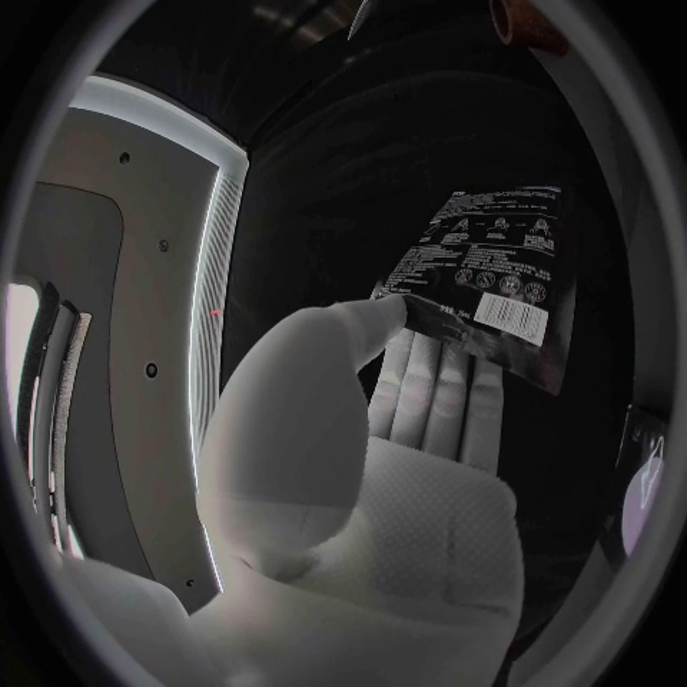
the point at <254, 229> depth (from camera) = 105.2 centimeters
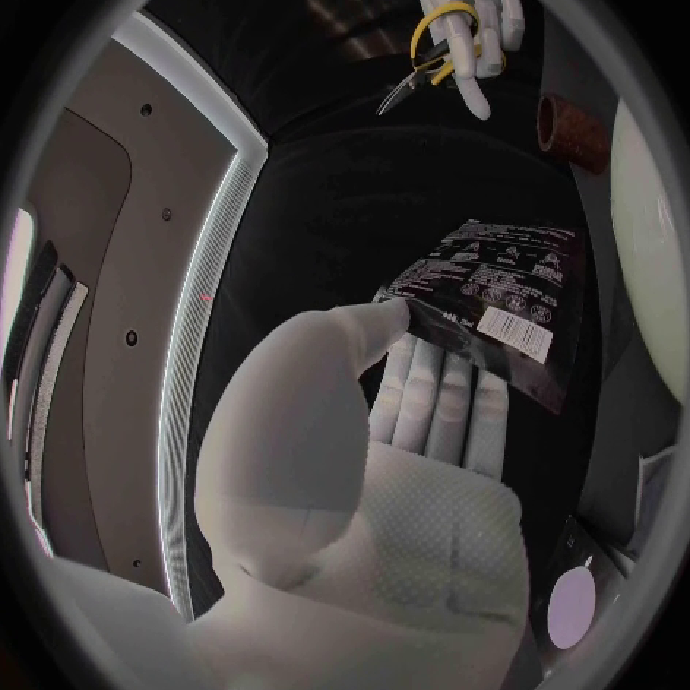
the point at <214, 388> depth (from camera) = 104.6 centimeters
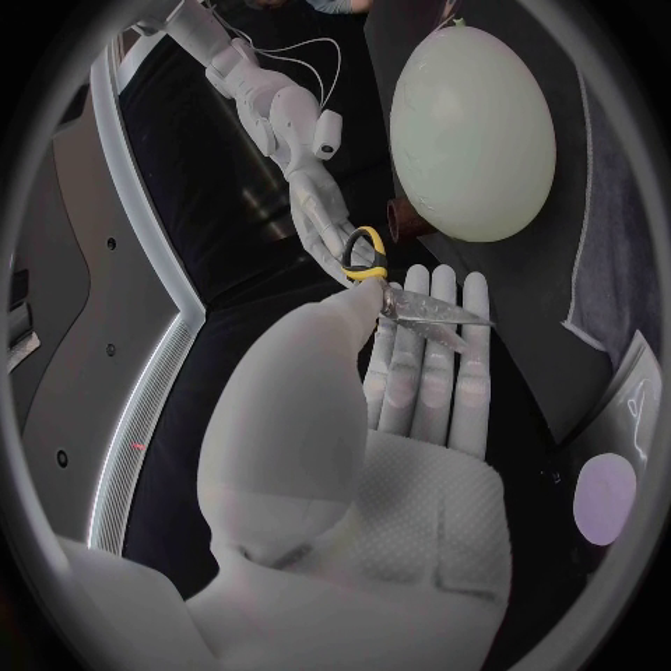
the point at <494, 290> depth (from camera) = 24.2 centimeters
